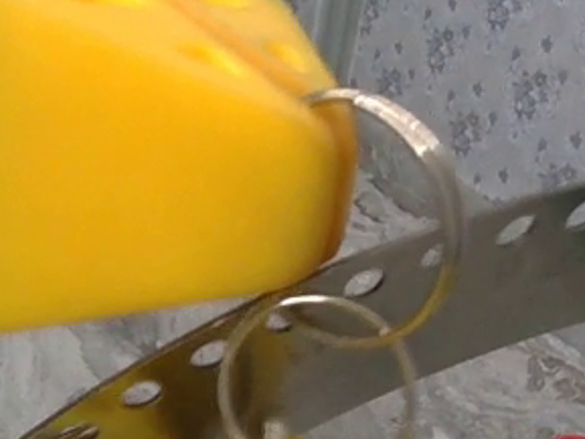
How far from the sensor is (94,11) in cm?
6.5

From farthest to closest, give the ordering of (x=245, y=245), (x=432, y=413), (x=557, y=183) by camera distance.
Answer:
(x=557, y=183) > (x=432, y=413) > (x=245, y=245)

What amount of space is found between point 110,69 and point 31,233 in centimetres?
1.5

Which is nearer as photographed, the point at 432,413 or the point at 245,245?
the point at 245,245

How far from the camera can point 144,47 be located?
0.06 m

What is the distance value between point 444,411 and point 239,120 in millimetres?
470

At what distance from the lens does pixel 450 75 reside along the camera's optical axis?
0.81m

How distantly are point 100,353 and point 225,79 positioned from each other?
46.2cm

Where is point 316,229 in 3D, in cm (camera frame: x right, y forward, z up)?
(0.2, 7.0, -0.1)

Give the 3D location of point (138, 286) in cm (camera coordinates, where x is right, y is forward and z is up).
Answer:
(-1.3, 6.8, -0.6)

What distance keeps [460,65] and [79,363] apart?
49.3 cm

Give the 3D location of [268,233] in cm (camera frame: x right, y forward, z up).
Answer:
(-0.2, 6.8, -0.1)

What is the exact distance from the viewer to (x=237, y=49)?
7.3 cm

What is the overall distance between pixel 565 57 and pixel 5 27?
70.3 centimetres

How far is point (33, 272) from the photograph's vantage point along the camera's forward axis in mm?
66

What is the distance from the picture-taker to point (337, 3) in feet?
2.92

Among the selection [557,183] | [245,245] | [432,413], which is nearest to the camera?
[245,245]

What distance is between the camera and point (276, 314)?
10.8cm

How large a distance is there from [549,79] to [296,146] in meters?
0.70

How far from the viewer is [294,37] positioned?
86 millimetres

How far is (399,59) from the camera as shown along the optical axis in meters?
0.86
